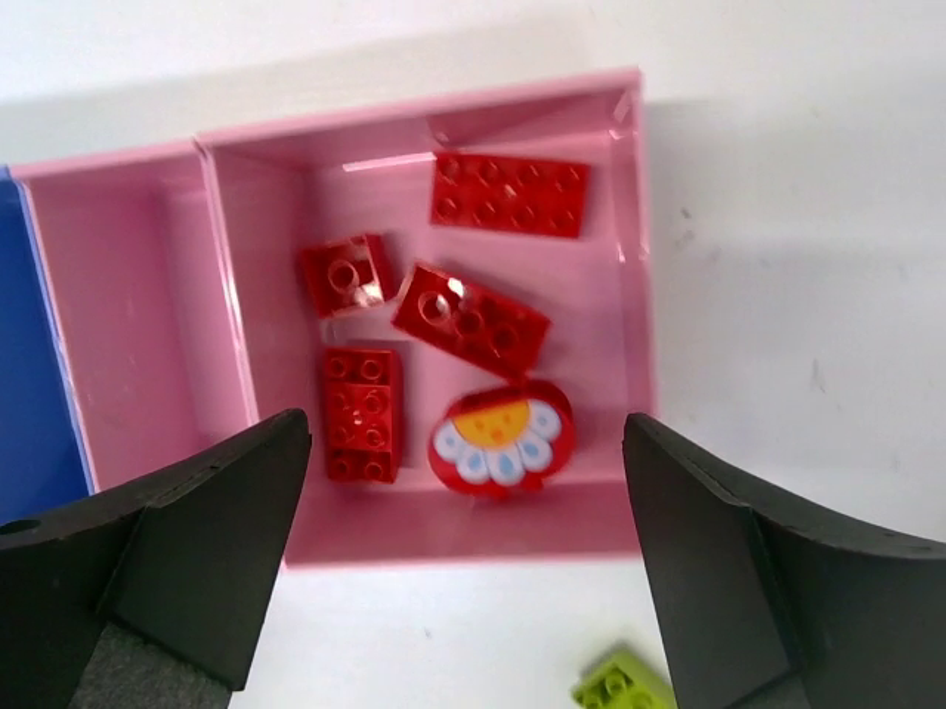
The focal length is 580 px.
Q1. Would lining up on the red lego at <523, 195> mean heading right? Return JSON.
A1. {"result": true}

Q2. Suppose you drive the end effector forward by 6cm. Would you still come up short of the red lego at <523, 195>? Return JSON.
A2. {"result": true}

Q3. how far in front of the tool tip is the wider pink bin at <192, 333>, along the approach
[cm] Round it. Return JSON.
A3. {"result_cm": 11}

